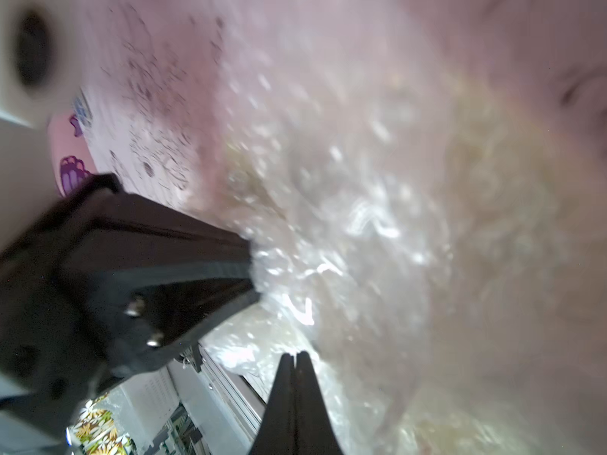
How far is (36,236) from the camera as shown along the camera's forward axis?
89mm

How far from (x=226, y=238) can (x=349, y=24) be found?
8.3 cm

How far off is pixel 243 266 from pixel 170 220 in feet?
0.118

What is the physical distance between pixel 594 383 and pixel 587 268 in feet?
0.099

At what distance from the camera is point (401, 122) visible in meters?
0.074

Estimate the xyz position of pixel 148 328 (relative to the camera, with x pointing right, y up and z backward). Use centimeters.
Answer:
(-6.5, -3.9, -10.5)

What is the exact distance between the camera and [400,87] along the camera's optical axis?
72 mm

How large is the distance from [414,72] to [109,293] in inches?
4.62

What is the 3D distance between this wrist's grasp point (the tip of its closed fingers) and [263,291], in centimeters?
3.7

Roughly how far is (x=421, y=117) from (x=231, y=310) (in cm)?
10.5

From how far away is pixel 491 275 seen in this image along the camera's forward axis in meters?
0.074

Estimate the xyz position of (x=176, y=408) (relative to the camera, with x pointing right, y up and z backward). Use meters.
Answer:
(-0.394, -0.523, -0.783)

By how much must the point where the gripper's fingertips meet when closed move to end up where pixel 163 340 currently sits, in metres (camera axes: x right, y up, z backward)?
(-0.060, 0.002, -0.016)

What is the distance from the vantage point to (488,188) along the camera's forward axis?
0.067 meters

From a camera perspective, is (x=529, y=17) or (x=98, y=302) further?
(x=98, y=302)

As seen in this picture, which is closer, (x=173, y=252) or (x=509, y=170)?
(x=509, y=170)

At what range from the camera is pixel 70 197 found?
0.111 m

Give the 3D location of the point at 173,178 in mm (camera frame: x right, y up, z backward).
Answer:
(-114, 40, -218)

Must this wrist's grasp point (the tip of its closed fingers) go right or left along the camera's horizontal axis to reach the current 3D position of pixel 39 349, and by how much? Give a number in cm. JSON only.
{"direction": "left", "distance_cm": 7.3}

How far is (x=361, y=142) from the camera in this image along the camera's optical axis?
82 mm

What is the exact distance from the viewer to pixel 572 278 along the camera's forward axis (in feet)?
0.206

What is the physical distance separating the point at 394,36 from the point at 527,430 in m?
0.117

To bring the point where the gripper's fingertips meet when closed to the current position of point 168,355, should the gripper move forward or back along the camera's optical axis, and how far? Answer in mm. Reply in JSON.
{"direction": "forward", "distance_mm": 20}

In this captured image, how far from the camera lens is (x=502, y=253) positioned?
70 mm
